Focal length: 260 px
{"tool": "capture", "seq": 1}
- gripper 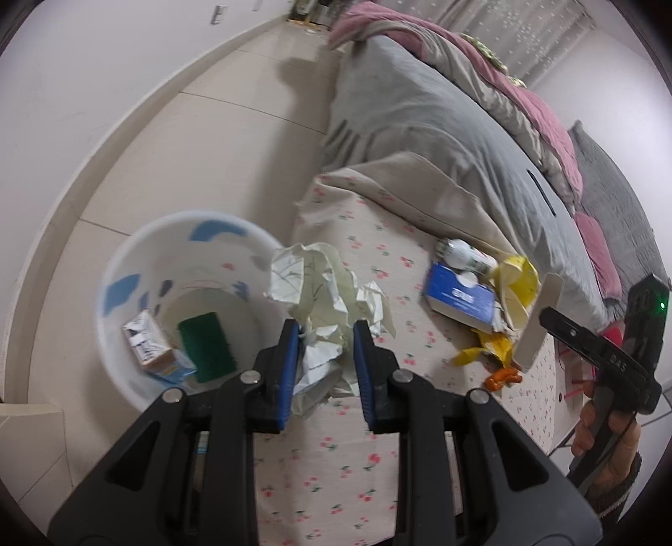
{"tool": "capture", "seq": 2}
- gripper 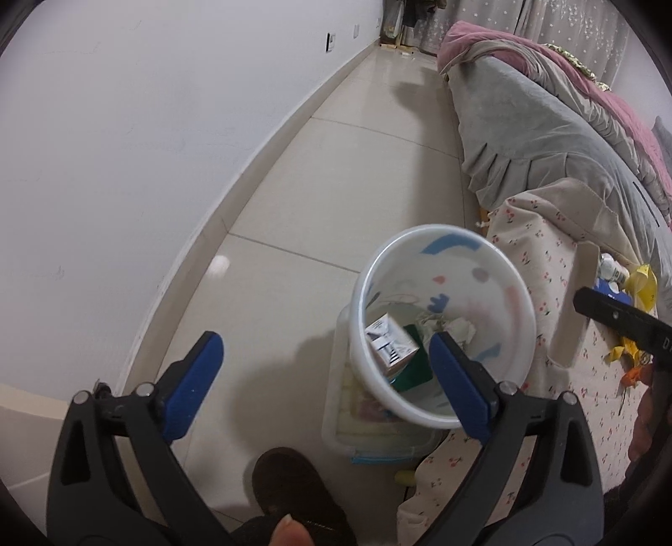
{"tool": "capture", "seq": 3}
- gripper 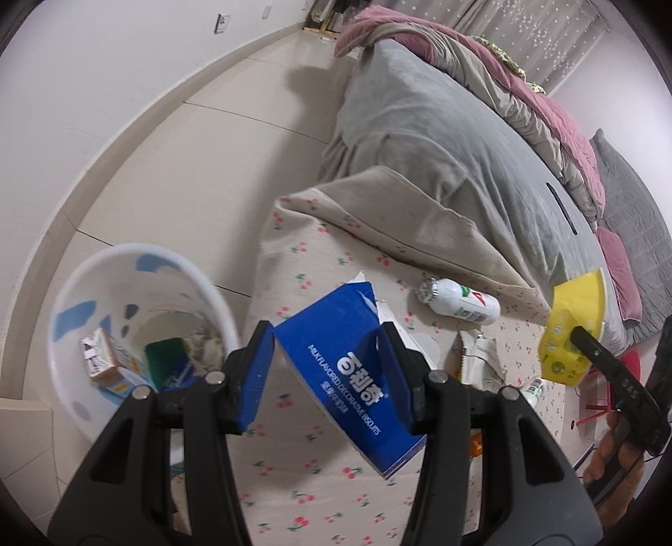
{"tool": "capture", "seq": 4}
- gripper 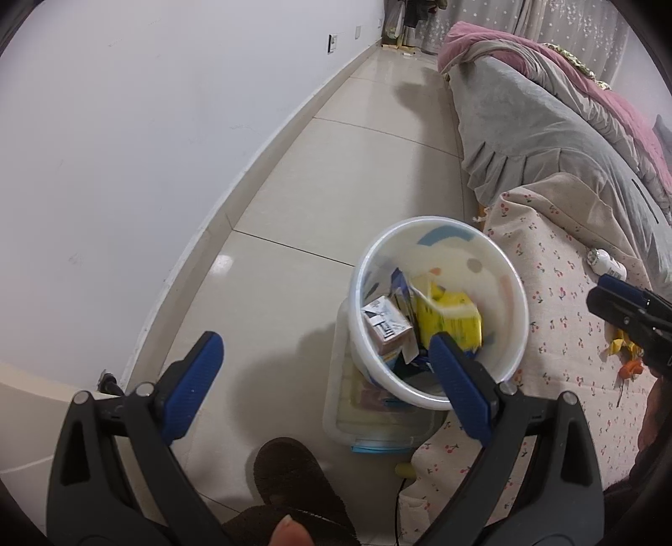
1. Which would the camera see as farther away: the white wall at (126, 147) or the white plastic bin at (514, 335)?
the white wall
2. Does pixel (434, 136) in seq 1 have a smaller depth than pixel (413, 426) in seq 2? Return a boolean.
true
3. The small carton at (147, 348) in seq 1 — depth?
approximately 177 millimeters
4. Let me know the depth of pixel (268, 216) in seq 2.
approximately 620 millimeters
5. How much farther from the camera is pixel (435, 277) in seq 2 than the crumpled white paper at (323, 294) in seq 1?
180 millimeters
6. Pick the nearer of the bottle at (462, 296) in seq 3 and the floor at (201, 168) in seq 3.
the bottle
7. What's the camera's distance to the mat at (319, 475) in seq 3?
approximately 151 millimeters
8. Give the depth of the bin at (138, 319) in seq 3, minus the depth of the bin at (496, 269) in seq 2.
52 millimeters
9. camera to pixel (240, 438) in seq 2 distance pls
approximately 378 millimeters
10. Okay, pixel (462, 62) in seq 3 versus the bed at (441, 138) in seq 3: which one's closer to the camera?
the bed at (441, 138) in seq 3
